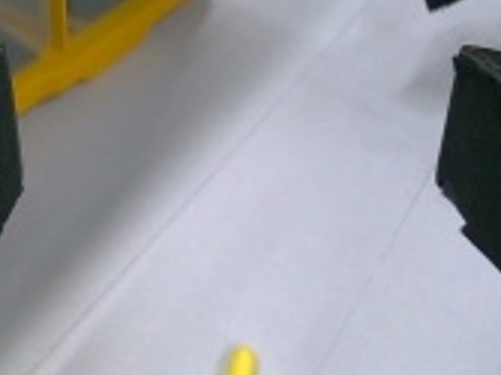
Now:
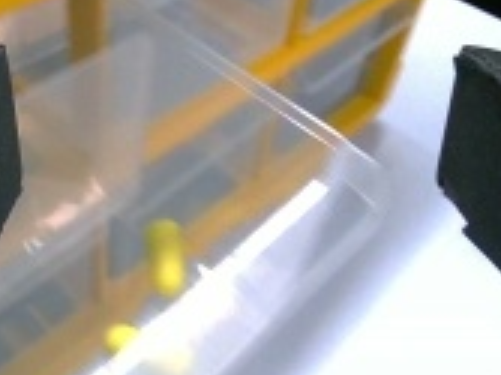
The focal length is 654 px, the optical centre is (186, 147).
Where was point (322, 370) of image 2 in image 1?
[134, 235]
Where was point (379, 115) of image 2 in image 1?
out of view
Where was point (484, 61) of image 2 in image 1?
on the gripper
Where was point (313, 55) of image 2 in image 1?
out of view
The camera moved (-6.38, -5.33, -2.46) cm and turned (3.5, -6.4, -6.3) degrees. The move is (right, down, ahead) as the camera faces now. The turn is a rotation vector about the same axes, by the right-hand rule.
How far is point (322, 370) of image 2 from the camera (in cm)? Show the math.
In image 1: (134, 235)
Lens distortion: small
With the camera's turn undone = (134, 235) rotated by (-3.5, 6.4, 6.3) degrees = (195, 273)
Parallax in x = 195 - 322 = -127 px
Pixels from centre = 195 - 186 = 9 px
Depth = (focal length * move right - pixels from centre * move ahead) / parallax = (654 * (-6.38) - 9 * (-2.46)) / (-127) = (-4172.52 - (-22.14)) / (-127) = -4150.38 / (-127) = 32.7 cm
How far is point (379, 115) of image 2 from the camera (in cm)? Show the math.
In image 1: out of view, so can't triangulate
Depth by eye ~ 47.5 cm
